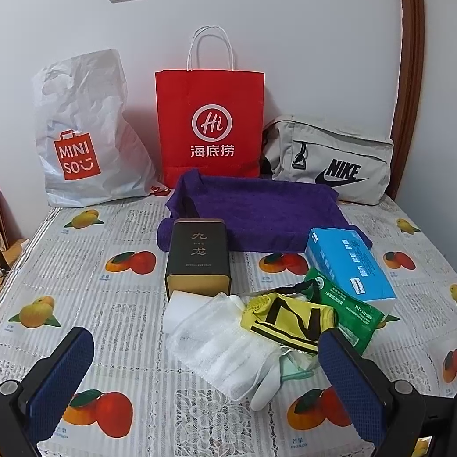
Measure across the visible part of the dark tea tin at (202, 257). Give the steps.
Physical span ≈ 7.8 cm
Endpoints: (167, 259), (229, 256)
Span in the image = sqrt((229 - 167)^2 + (259 - 256)^2) = 62 px
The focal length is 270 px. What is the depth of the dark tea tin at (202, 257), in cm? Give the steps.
Distance from the camera = focal length * physical span / span in the image = 270 * 7.8 / 62 = 34.0 cm
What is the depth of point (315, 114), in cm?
63.3
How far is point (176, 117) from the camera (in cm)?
51.5
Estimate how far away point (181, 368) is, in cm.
28.6
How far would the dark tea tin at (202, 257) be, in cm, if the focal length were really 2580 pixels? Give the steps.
Distance from the camera = focal length * physical span / span in the image = 2580 * 7.8 / 62 = 324.6 cm
